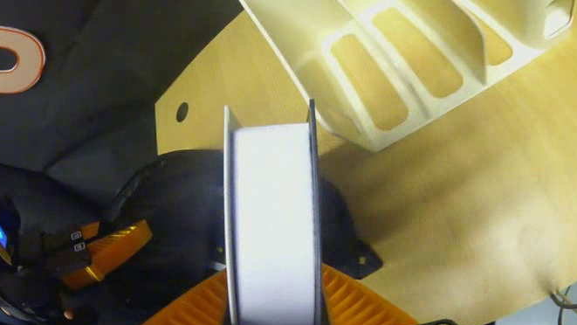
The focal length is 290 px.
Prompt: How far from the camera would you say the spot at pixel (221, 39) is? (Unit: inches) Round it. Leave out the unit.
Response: 24

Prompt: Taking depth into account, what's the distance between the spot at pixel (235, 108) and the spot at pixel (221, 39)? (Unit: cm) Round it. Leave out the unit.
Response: 24

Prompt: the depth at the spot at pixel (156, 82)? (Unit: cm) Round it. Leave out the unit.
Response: 70

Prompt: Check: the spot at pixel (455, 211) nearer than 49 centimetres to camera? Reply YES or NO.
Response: YES.

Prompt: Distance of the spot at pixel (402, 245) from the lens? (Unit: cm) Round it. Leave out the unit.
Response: 30

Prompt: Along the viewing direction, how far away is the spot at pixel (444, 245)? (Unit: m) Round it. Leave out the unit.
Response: 0.27

